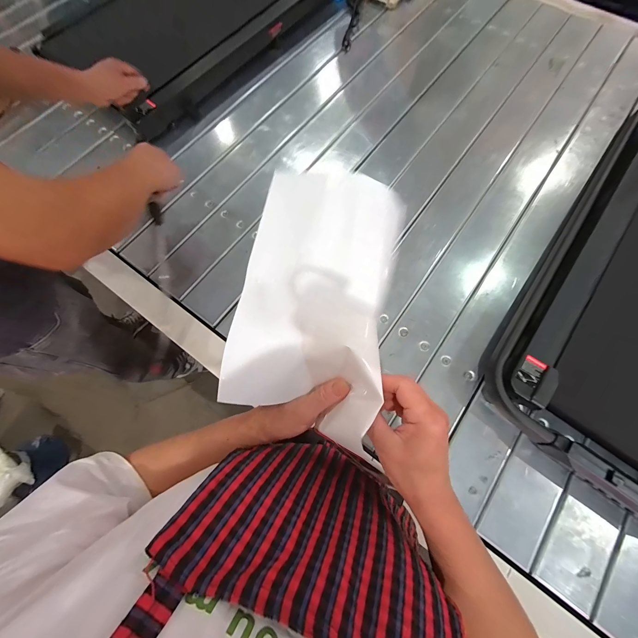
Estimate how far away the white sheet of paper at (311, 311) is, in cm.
29.3
